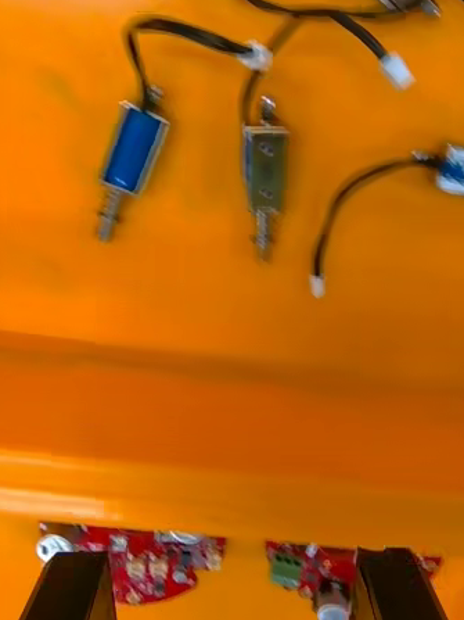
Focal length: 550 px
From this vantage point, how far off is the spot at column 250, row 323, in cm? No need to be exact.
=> The camera is 23 centimetres from the spot at column 250, row 323.
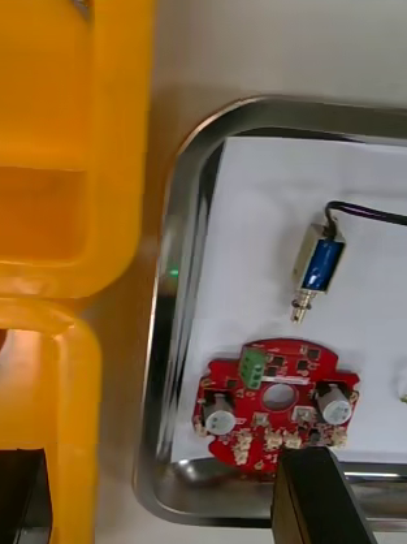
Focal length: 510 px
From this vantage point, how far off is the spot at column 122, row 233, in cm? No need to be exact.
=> The camera is 16 centimetres from the spot at column 122, row 233.
